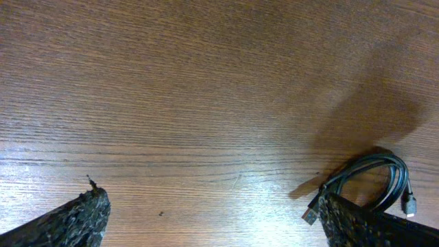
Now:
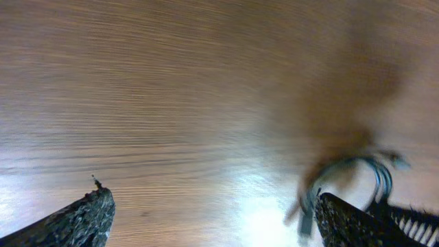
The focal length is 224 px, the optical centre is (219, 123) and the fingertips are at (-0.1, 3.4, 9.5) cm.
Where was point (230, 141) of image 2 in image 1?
[250, 147]
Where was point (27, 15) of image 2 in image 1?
[68, 16]
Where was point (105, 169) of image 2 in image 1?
[126, 166]
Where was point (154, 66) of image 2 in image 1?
[182, 69]
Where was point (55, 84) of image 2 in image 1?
[88, 82]
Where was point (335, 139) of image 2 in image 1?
[354, 151]
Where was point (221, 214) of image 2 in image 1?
[234, 219]
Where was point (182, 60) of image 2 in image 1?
[209, 65]
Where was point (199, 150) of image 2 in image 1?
[218, 154]
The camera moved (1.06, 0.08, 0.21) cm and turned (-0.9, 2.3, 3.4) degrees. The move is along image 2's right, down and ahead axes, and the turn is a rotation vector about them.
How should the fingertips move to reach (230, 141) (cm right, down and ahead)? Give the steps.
Same point in image 1: (250, 147)
Lens distortion: small
With the camera's turn undone = (250, 147) rotated by (0.9, -2.3, -3.4) degrees = (242, 142)
Shift in x = 242 - 230 = 12 px
Pixels from centre = 242 - 219 = 23 px
Depth = (focal length × move right - pixels from centre × move ahead) / shift = (224 × 1.06 - 23 × 0.21) / 12 = (237.44 - 4.83) / 12 = 232.61 / 12 = 19.4 cm
Right of the camera = (x - centre x) × depth / focal length = (230 - 219) × 19.4 / 224 = 1.0 cm
Down from the camera = (y - centre y) × depth / focal length = (141 - 123) × 19.4 / 224 = 1.6 cm
From the fingertips = (right, down, depth) - fingertips = (1.0, 1.6, 19.4) - (-0.1, 3.4, 9.5) = (1.1, -1.8, 9.9) cm
Would closing now pinch that exact spot? no
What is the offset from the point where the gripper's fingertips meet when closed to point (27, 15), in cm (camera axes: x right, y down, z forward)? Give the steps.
Same point in image 1: (68, 16)
Lens distortion: small
With the camera's turn undone = (68, 16) rotated by (0.9, -2.3, -3.4) degrees = (47, 18)
Shift in x = 47 - 27 = 20 px
Pixels from centre = 47 - 219 = -172 px
Depth = (focal length × move right - pixels from centre × move ahead) / shift = (224 × 1.06 - (-172) × 0.21) / 20 = (237.44 - (-36.12)) / 20 = 273.56 / 20 = 13.7 cm
Right of the camera ≈ -12.0 cm
Down from the camera ≈ -6.7 cm
From the fingertips = (right, down, depth) - fingertips = (-12.0, -6.7, 13.7) - (-0.1, 3.4, 9.5) = (-11.9, -10.1, 4.2) cm
Would closing now pinch that exact spot? no
